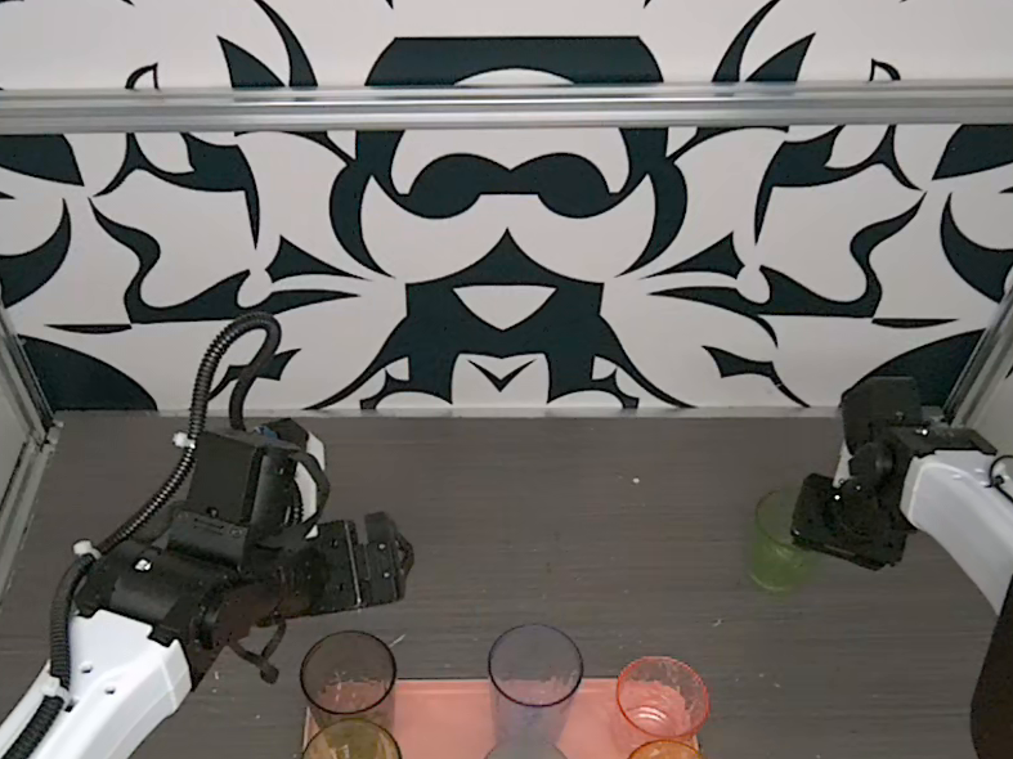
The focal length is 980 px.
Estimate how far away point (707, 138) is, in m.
1.013
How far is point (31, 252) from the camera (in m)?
1.104
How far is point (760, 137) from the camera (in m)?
1.012
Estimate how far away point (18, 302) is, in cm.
116.3
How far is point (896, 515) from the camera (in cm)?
75.8
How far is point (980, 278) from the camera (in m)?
1.143
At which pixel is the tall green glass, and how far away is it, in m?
(346, 757), 0.850 m
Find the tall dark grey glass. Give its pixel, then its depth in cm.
(341, 670), 86.1 cm
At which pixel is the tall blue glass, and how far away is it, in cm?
(532, 669), 86.0 cm
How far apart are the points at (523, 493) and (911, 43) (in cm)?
63.0
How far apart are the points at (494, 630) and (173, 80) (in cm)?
61.8
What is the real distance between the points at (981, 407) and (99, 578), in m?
1.134
